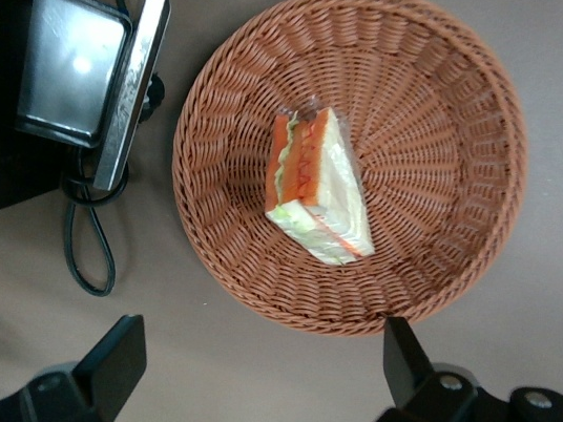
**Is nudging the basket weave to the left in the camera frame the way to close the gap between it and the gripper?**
Yes

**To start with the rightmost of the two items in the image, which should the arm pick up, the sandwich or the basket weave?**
The basket weave

